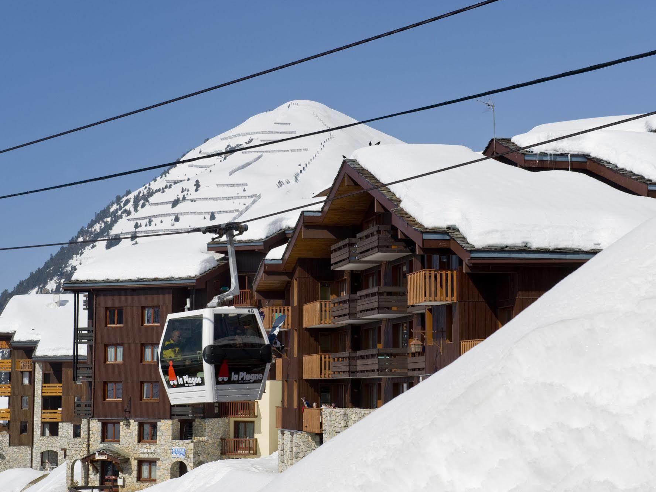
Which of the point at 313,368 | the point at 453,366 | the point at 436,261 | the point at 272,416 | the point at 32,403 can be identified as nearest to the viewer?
the point at 453,366

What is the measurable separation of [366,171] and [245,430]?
78.9 feet

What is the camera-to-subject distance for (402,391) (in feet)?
102

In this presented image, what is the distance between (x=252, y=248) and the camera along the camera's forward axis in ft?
158

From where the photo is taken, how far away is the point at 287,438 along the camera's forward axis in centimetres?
3703

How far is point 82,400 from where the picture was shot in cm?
5844

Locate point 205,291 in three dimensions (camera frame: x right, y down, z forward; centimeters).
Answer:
(-650, 240, 4980)

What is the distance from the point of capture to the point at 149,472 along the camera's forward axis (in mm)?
49171

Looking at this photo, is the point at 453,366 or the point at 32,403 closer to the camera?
the point at 453,366

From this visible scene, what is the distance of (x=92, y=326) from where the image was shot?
2040 inches

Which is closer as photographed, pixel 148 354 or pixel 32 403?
pixel 148 354

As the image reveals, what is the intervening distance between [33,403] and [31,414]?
0.86m

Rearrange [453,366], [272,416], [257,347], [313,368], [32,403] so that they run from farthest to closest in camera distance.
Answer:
[32,403] → [272,416] → [313,368] → [257,347] → [453,366]

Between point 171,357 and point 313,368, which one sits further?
point 313,368

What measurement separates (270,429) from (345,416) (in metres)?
19.3

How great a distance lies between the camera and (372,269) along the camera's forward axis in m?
33.4

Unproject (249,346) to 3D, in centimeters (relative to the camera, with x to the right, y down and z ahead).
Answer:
(-185, 238, 2219)

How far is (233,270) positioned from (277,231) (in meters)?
27.6

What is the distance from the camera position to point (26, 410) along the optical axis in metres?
69.1

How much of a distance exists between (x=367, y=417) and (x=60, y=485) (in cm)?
5220

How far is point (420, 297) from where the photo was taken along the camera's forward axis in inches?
1018

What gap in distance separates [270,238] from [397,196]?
20.4 m

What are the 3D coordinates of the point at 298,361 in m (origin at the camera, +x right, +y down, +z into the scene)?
(-1.17, 4.59, 37.44)
